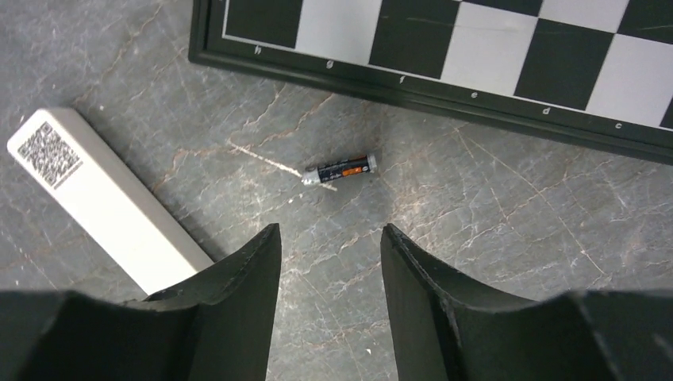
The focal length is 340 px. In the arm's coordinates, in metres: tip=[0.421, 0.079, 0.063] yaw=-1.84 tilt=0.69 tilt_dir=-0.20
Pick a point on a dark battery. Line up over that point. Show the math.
Dark battery: pixel (349, 167)
Going straight down, the gripper lands at: (337, 202)
Error right in the image ~ 0.007 m
Error up in the image ~ 0.023 m
Image right, in the arm's axes = (cos(yaw), sin(yaw)) = (cos(-1.84), sin(-1.84)) = (-0.266, -0.964)
Image up, in the arm's axes = (-sin(yaw), cos(yaw)) = (0.964, -0.266)
Move = error right * image right + error up * image up = 0.007 * (-0.266, -0.964) + 0.023 * (0.964, -0.266) = (0.020, -0.013) m
New position = tip + move = (0.421, 0.079) + (0.020, -0.013) = (0.441, 0.066) m
Length of the move = sqrt(0.020**2 + (-0.013)**2) = 0.024 m
Lined up before the move (within 0.02 m)? 0.024 >= 0.02, so no
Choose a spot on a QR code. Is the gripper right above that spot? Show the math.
QR code: pixel (48, 152)
Going straight down, the gripper lands at: (337, 202)
Error right in the image ~ -0.156 m
Error up in the image ~ 0.030 m
Image right, in the arm's axes = (cos(yaw), sin(yaw)) = (cos(-1.84), sin(-1.84)) = (-0.266, -0.964)
Image up, in the arm's axes = (-sin(yaw), cos(yaw)) = (0.964, -0.266)
Move = error right * image right + error up * image up = -0.156 * (-0.266, -0.964) + 0.030 * (0.964, -0.266) = (0.070, 0.142) m
New position = tip + move = (0.421, 0.079) + (0.070, 0.142) = (0.491, 0.221) m
Length of the move = sqrt(0.070**2 + 0.142**2) = 0.158 m
Lined up (within 0.02 m)? 0.158 >= 0.02, so no
